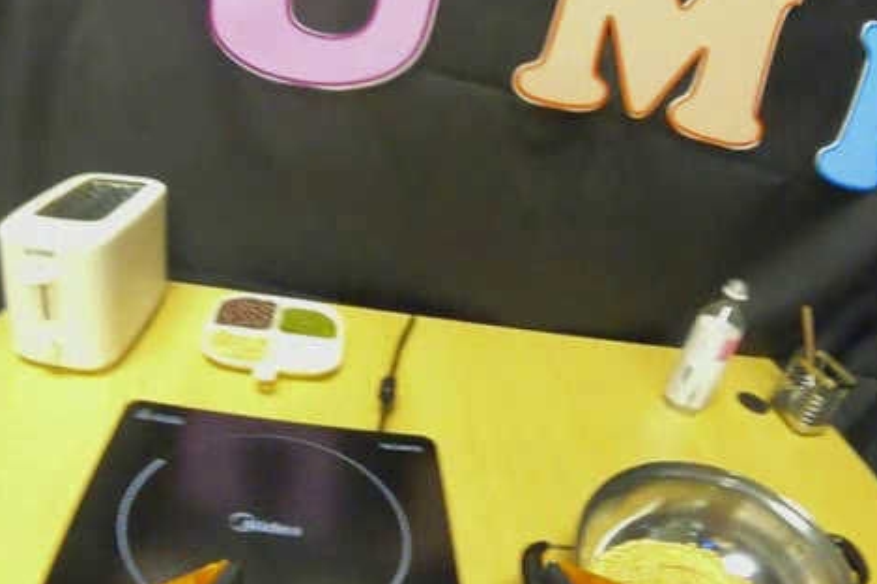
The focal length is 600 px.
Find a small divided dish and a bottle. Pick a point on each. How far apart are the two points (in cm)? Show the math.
Small divided dish: pixel (273, 337), depth ≈ 66.5 cm
Bottle: pixel (707, 347), depth ≈ 62.9 cm
Gap across the image ≈ 50.0 cm
Depth gap = 66.5 - 62.9 = 3.6 cm
Distance = √(gap across the image² + depth gap²) = √(50.0² + 3.6²) = 50.1 cm
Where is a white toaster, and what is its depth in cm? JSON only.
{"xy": [83, 268], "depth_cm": 49.5}
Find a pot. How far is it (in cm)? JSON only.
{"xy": [718, 549], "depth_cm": 42.2}
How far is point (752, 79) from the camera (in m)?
0.599
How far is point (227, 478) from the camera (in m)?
0.410
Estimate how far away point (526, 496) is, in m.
0.505
